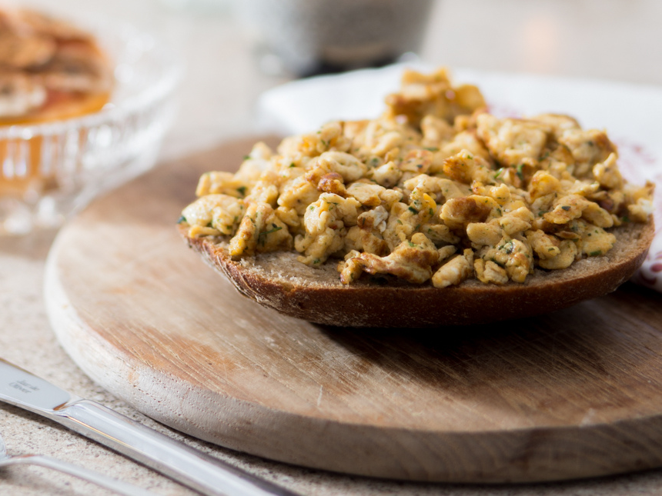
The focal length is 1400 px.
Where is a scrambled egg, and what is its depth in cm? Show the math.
Location: (429, 191)
Endpoints: (183, 211), (651, 185)
Span in the image = √((651 - 183)² + (211 - 185)²) = 469 px
True span ≈ 13.2 cm
Depth = focal length × true span / span in the image = 1400 × 13.2 / 469 = 39.4 cm
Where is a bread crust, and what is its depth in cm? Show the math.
Location: (420, 300)
Endpoints: (205, 260), (636, 270)
Span in the image = √((636 - 205)² + (270 - 260)²) = 431 px
True span ≈ 11.9 cm
Depth = focal length × true span / span in the image = 1400 × 11.9 / 431 = 38.7 cm
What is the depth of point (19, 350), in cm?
43.0
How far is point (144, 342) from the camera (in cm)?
40.7
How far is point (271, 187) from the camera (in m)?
0.394
